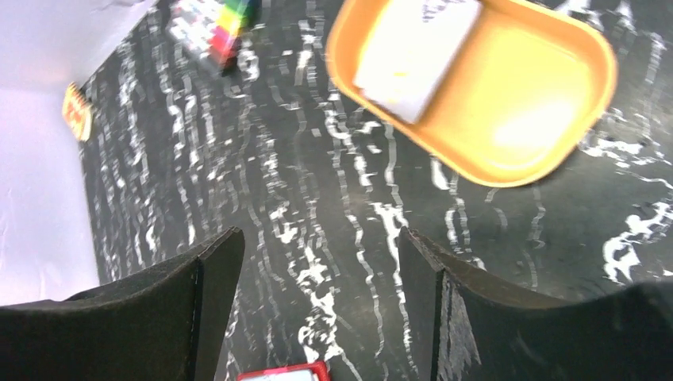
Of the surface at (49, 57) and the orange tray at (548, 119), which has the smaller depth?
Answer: the orange tray at (548, 119)
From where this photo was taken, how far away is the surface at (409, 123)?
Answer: 25.5 centimetres
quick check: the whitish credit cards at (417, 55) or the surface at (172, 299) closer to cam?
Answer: the surface at (172, 299)
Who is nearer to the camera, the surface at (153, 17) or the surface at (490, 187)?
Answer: the surface at (490, 187)
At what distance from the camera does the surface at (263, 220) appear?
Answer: 40.1 centimetres
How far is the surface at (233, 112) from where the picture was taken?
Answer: 42.3 centimetres
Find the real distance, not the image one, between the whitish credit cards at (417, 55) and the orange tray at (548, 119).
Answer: 9.9 centimetres
